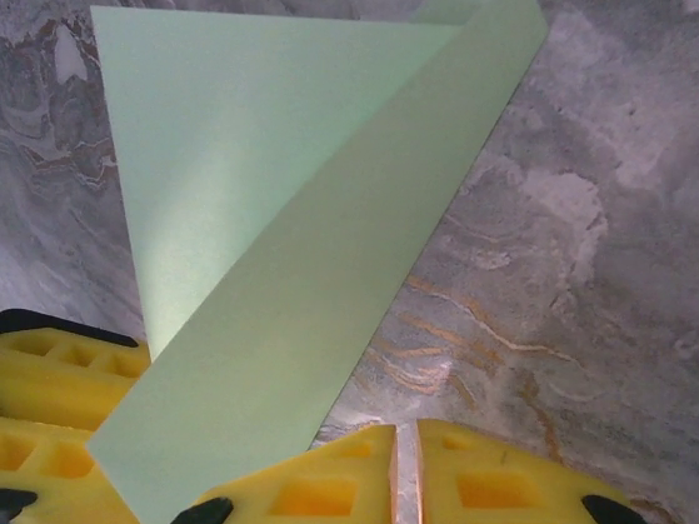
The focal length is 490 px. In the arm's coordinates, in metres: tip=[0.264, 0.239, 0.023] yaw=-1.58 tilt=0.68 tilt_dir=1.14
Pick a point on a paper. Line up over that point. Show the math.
Paper: pixel (295, 153)
Where the gripper would land: (430, 427)
Error right in the image ≈ -0.031 m
Error up in the image ≈ 0.056 m
Image right, in the arm's axes = (cos(yaw), sin(yaw)) = (cos(-1.58), sin(-1.58)) = (-0.009, -1.000)
Image up, in the arm's axes = (-sin(yaw), cos(yaw)) = (1.000, -0.009)
Move = error right × image right + error up × image up = -0.031 × (-0.009, -1.000) + 0.056 × (1.000, -0.009) = (0.056, 0.030) m
New position = tip + move = (0.264, 0.239) + (0.056, 0.030) = (0.320, 0.269) m
Length of the move = √(0.056² + 0.030²) = 0.064 m
Already lined up (within 0.02 m)? 0.064 ≥ 0.02, so no
